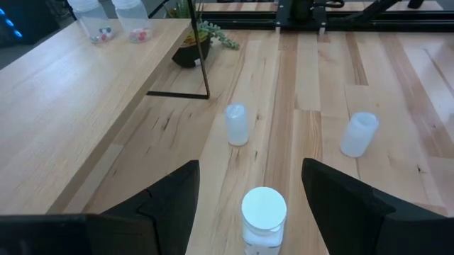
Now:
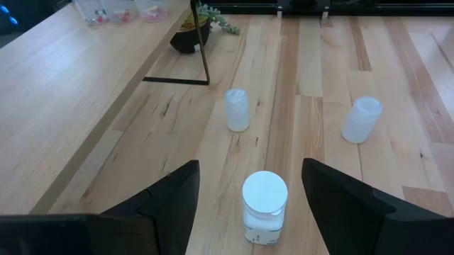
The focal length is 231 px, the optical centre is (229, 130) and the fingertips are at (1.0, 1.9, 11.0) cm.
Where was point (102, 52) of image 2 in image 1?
[106, 69]
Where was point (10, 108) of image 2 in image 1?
[13, 127]
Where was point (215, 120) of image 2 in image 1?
[214, 134]
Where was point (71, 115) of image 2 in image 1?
[75, 132]
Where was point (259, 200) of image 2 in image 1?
[258, 217]
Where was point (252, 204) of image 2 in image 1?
[251, 221]
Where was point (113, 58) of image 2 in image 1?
[117, 75]
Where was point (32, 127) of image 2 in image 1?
[37, 143]
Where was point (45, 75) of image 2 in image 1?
[49, 92]
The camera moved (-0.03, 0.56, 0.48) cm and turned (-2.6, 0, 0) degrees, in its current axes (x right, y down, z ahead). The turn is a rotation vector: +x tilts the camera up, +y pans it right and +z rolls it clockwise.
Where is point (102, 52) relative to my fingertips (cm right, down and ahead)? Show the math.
Same point in image 1: (106, 69)
Lens distortion: small
With the camera's turn undone = (106, 69) rotated by (2.6, 0, 0) degrees = (104, 58)
Shift in y = 58 - 52 = 6 px, too small to triangulate
Estimated depth ≈ 24.8 cm
Right of the camera ≈ -13.8 cm
Down from the camera ≈ -8.4 cm
Offset = (right, down, depth) - fingertips = (-13.8, -8.4, 24.8) - (1.0, 1.9, 11.0) = (-14.8, -10.3, 13.8) cm
Between the fingers? no
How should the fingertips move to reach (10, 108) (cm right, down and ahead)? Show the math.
Same point in image 1: (13, 127)
Lens distortion: small
With the camera's turn undone = (13, 127) rotated by (2.6, 0, 0) degrees = (13, 117)
Shift in y = 117 - 108 = 9 px, too small to triangulate
Estimated depth ≈ 20.0 cm
Right of the camera ≈ -19.3 cm
Down from the camera ≈ -1.9 cm
Offset = (right, down, depth) - fingertips = (-19.3, -1.9, 20.0) - (1.0, 1.9, 11.0) = (-20.3, -3.8, 9.0) cm
Between the fingers? no
